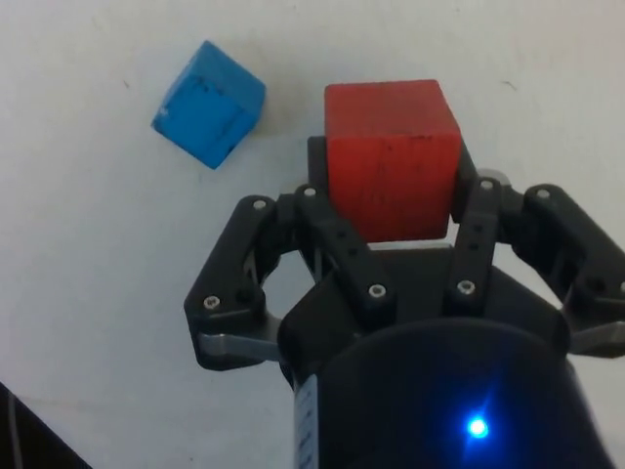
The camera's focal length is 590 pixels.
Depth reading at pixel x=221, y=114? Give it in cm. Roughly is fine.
36
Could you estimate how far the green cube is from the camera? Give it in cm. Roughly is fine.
Not in the image.
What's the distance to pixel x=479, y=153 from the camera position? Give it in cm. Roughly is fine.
44
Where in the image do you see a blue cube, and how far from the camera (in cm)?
x=210, y=104, 36 cm
